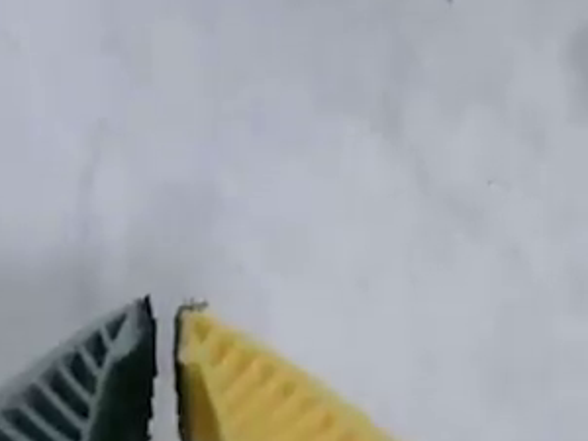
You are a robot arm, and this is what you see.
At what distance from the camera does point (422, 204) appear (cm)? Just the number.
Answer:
14.4
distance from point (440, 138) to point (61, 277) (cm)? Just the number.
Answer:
6.7
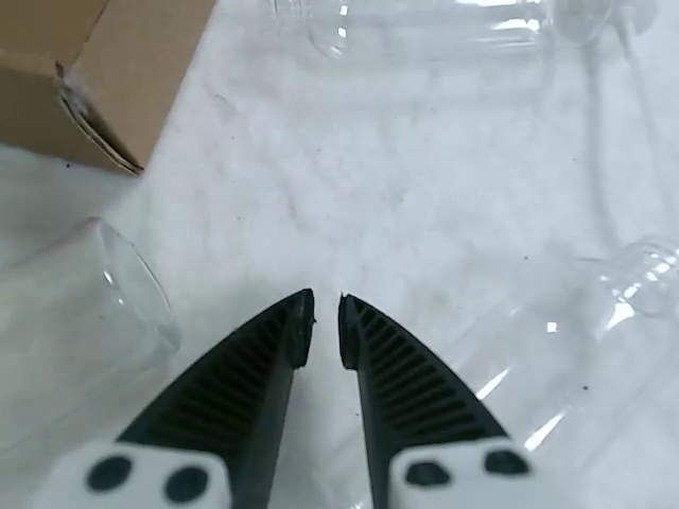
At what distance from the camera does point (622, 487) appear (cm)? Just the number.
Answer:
17.4
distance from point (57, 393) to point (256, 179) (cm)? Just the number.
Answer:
10.5
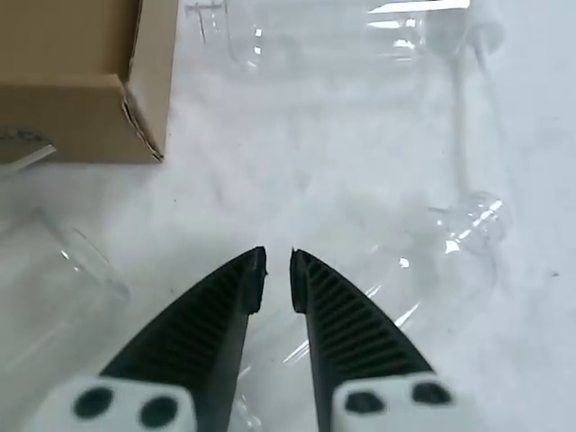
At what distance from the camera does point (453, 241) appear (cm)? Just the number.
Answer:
20.9
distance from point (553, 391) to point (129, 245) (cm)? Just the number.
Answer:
20.7
